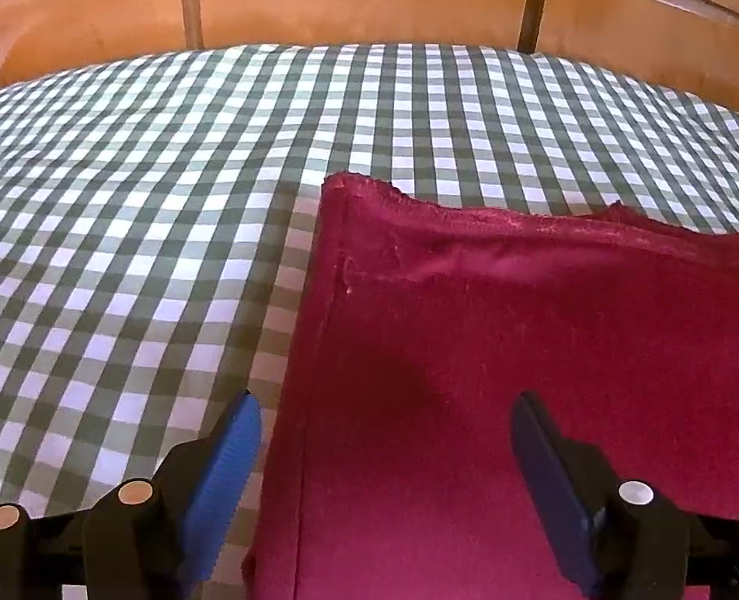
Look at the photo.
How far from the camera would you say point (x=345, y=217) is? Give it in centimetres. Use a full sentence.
Seen from the camera, point (x=345, y=217) lies at a depth of 22.6 centimetres.

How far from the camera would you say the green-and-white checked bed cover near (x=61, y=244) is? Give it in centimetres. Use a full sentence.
Seen from the camera, the green-and-white checked bed cover near (x=61, y=244) lies at a depth of 24.4 centimetres.

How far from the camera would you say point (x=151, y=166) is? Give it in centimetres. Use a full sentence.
Seen from the camera, point (x=151, y=166) lies at a depth of 30.1 centimetres.

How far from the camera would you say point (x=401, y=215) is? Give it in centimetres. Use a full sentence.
Seen from the camera, point (x=401, y=215) lies at a depth of 22.7 centimetres.

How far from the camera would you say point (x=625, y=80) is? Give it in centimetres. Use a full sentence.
Seen from the camera, point (x=625, y=80) lies at a depth of 44.0 centimetres.

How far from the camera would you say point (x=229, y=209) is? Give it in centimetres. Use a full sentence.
Seen from the camera, point (x=229, y=209) lies at a depth of 26.8 centimetres.

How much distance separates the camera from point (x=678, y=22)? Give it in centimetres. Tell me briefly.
From the lens, point (x=678, y=22) is about 40.1 centimetres away.

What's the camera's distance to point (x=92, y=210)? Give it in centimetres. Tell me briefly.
Looking through the camera, point (x=92, y=210) is about 26.5 centimetres away.

